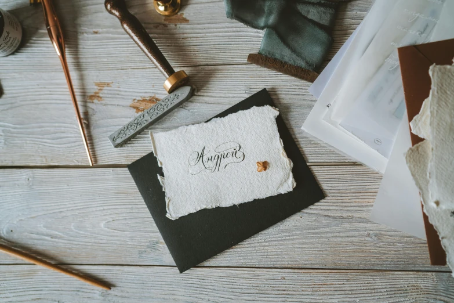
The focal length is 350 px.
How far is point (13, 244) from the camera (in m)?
0.355
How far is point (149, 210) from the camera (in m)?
0.344
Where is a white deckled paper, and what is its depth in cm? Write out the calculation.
Location: (222, 161)
Edges: (158, 176), (282, 147)
Apparent size = √((282 − 158)² + (176 − 147)²) = 127 px
True size ≈ 12.2 cm
Distance = focal length × true size ÷ apparent size = 350 × 12.2 ÷ 127 = 33.6 cm
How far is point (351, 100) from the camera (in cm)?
31.8
